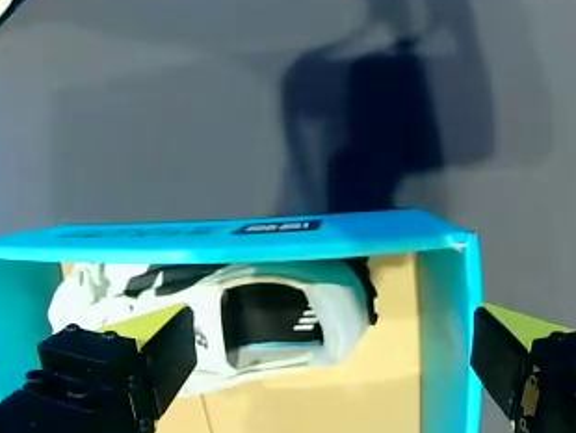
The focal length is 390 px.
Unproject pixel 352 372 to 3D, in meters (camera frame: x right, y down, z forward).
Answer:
(0.054, 0.144, 0.337)

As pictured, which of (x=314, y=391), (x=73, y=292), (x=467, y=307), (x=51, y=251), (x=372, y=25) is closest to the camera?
(x=467, y=307)

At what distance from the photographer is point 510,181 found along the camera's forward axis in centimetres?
30.6

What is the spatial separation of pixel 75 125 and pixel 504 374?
16.19 inches

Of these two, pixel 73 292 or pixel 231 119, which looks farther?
pixel 231 119

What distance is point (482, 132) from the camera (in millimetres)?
306

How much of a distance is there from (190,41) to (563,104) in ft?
1.182

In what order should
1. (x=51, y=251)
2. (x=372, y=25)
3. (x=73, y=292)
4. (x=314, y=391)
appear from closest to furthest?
(x=51, y=251)
(x=73, y=292)
(x=372, y=25)
(x=314, y=391)

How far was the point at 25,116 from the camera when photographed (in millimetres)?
369

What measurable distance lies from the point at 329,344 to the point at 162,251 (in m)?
0.108

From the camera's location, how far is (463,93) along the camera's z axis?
12.00 inches

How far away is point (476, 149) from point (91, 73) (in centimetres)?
38.2

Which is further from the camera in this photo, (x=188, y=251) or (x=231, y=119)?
(x=231, y=119)

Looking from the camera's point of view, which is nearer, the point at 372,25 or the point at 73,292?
the point at 73,292

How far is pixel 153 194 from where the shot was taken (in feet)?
1.155

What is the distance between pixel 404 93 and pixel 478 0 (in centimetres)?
12.2

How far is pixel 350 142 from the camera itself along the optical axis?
32.3cm

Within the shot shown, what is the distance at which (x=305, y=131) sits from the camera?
12.87 inches

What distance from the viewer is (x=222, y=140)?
1.109 ft

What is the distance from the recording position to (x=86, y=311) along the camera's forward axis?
0.280m

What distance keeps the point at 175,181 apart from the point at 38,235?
0.464ft

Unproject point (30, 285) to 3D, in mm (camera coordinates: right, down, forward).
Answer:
(-251, 75, 320)

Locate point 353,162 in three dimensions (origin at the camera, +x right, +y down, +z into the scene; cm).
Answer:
(5.5, -4.5, 32.4)
